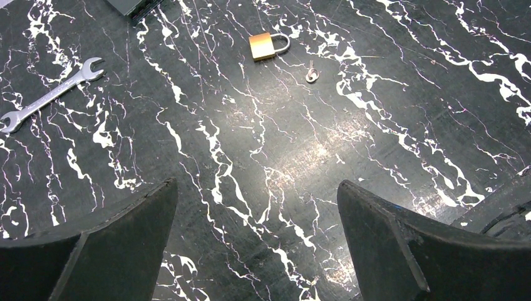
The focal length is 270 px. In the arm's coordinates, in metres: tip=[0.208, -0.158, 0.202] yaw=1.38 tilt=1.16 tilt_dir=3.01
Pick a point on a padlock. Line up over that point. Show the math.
Padlock: at (260, 41)
Spot straight below the gripper: (277, 210)
Error right in the image: about -0.019 m
Error up in the image: about 0.232 m
Image right, in the arm's axes = (cos(yaw), sin(yaw)) = (cos(1.38), sin(1.38)) = (0.190, 0.982)
Image up, in the arm's axes = (-sin(yaw), cos(yaw)) = (-0.982, 0.190)
Move = error right * image right + error up * image up = -0.019 * (0.190, 0.982) + 0.232 * (-0.982, 0.190) = (-0.231, 0.025) m
New position = tip + move = (0.208, -0.158) + (-0.231, 0.025) = (-0.023, -0.133) m
Distance to move = sqrt((-0.231)^2 + 0.025^2) = 0.232 m
Lined up already (within 0.02 m)? 0.232 >= 0.02, so no
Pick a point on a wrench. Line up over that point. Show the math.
Wrench: at (85, 75)
Spot straight below the gripper: (277, 210)
Error right in the image: about -0.292 m
Error up in the image: about 0.202 m
Image right, in the arm's axes = (cos(yaw), sin(yaw)) = (cos(1.38), sin(1.38)) = (0.190, 0.982)
Image up, in the arm's axes = (-sin(yaw), cos(yaw)) = (-0.982, 0.190)
Move = error right * image right + error up * image up = -0.292 * (0.190, 0.982) + 0.202 * (-0.982, 0.190) = (-0.254, -0.248) m
New position = tip + move = (0.208, -0.158) + (-0.254, -0.248) = (-0.046, -0.406) m
Distance to move = sqrt((-0.254)^2 + (-0.248)^2) = 0.355 m
Lined up already (within 0.02 m)? 0.355 >= 0.02, so no
